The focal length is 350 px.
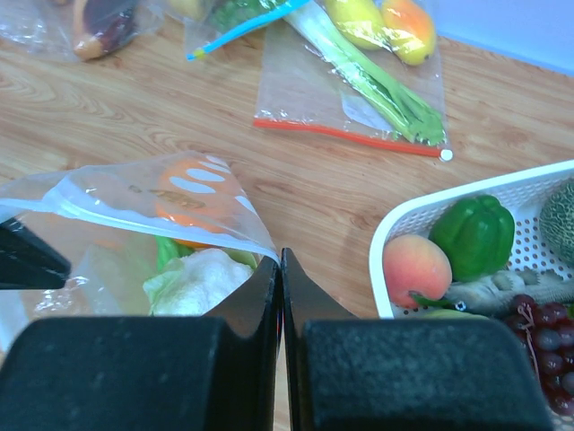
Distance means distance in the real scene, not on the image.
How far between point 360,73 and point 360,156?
0.121 meters

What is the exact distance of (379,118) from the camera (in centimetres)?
47.1

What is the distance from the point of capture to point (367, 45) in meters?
0.495

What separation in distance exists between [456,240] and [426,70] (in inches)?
11.10

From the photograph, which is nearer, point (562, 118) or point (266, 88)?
point (266, 88)

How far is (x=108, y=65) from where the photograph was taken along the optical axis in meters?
0.496

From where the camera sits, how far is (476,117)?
19.31 inches

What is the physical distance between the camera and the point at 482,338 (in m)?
0.033

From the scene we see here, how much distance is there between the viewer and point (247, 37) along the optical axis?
52.3cm

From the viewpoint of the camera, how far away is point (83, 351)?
0.033 m

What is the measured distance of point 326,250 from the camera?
0.416 meters

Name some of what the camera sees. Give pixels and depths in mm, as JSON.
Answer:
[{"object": "red zip strip", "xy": [350, 135], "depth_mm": 442}, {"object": "green pepper", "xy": [475, 233], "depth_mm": 331}]

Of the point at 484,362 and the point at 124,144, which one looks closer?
the point at 484,362

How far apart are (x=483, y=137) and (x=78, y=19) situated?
597 mm

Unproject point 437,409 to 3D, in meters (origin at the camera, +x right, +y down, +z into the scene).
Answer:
(0.013, 0.017, 0.029)

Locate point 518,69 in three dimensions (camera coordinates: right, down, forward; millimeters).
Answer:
(362, -221, 526)

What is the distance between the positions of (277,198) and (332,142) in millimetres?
111
